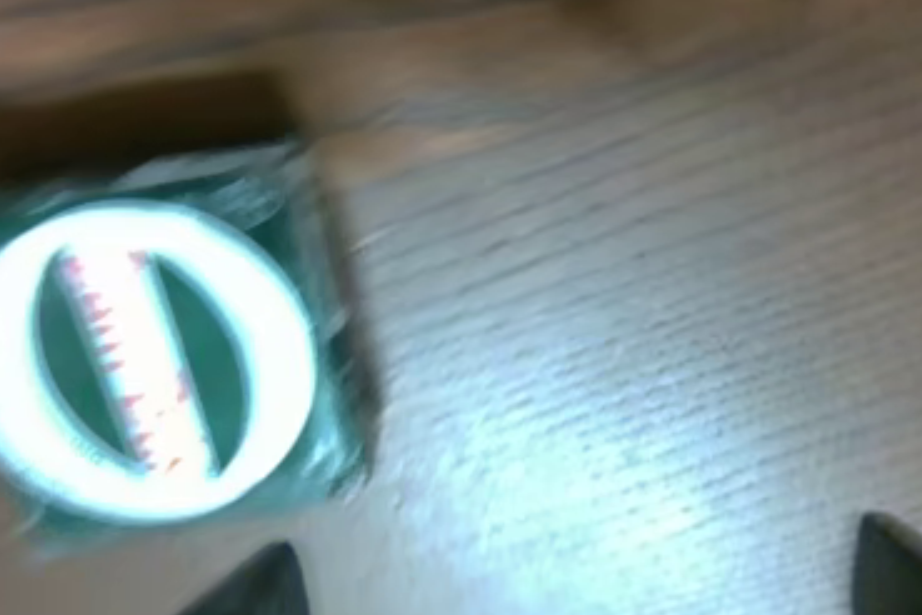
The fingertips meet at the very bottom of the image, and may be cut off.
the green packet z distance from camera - 128 millimetres
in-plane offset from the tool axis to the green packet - 64 millimetres to the left and 7 millimetres up
